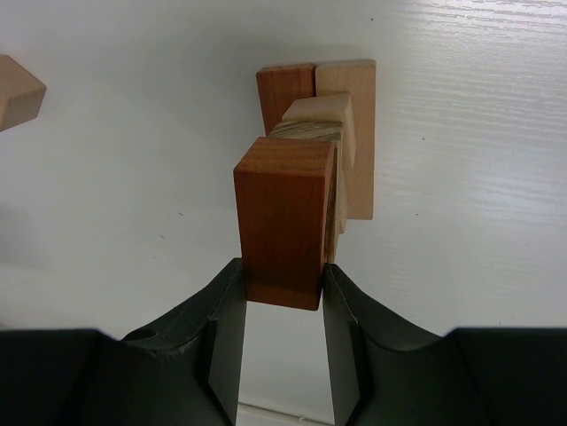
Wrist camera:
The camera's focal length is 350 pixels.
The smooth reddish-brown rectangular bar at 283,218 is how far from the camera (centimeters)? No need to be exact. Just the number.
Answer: 12
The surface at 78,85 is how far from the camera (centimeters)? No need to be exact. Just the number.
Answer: 22
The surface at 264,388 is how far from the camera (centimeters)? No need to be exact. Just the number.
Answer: 37
